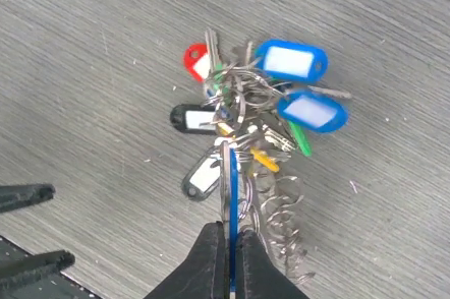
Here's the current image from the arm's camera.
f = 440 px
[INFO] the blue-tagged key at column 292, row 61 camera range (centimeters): 27
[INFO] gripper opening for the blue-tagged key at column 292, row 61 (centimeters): 2
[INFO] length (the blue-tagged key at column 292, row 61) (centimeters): 5
